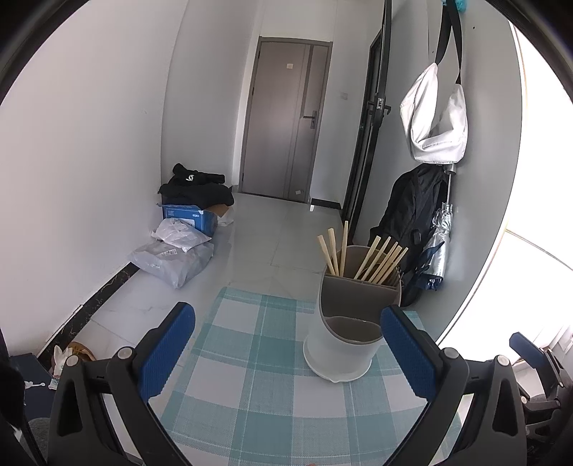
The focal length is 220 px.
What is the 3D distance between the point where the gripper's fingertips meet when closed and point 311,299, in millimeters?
972

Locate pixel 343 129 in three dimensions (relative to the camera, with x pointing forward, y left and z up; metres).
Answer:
(2.097, -0.628, 1.239)

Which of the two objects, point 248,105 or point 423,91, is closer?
point 423,91

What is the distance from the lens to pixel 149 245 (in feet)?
3.446

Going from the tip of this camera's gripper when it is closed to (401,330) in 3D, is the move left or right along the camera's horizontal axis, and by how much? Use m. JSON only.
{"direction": "right", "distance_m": 0.051}

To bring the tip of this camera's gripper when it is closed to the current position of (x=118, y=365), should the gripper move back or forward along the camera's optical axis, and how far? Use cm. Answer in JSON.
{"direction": "back", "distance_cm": 7.9}

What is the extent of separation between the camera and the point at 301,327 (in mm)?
376

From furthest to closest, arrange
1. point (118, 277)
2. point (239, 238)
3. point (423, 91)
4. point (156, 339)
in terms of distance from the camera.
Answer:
point (239, 238), point (118, 277), point (423, 91), point (156, 339)

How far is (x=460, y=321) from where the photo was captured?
39.0 cm

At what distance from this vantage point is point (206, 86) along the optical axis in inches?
51.43

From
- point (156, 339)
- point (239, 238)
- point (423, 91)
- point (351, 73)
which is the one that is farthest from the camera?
point (351, 73)

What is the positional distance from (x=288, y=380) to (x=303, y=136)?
237.8 centimetres

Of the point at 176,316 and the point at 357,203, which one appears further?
the point at 357,203

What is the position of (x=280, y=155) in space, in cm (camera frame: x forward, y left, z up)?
(234.3, 6.1, 100.5)

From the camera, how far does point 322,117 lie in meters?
2.074

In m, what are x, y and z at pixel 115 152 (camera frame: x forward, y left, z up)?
(0.703, 0.757, 0.412)

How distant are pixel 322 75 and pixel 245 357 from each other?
2.571 meters

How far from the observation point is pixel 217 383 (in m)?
0.250

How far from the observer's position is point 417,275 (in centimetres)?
50.1

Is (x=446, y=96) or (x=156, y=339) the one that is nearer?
(x=156, y=339)

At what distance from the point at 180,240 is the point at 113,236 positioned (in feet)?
1.239

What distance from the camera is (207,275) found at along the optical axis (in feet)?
3.652

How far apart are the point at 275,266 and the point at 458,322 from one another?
1.028 m

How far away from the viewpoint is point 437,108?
0.427 m

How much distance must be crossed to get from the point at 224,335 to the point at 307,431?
0.201 m

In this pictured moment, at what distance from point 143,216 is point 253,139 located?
1698mm

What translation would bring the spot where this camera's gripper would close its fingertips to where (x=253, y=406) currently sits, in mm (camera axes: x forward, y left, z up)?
(99, 42, -175)
